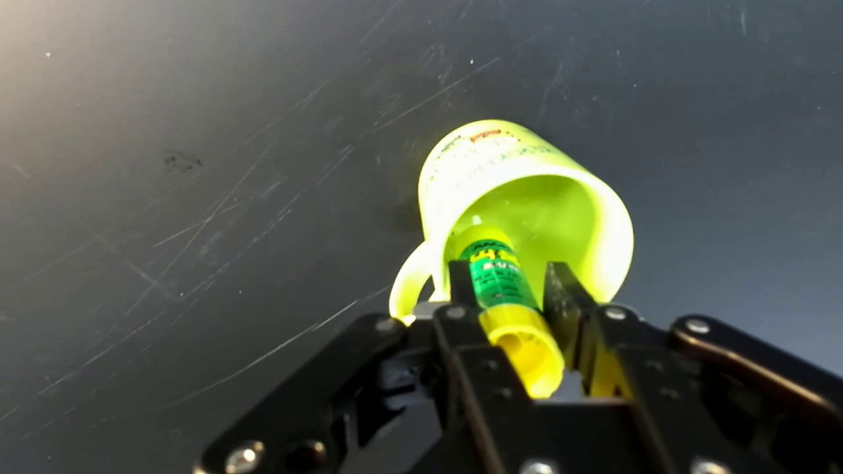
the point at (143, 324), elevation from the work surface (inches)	0
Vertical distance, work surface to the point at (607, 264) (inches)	4
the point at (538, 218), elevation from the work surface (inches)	1
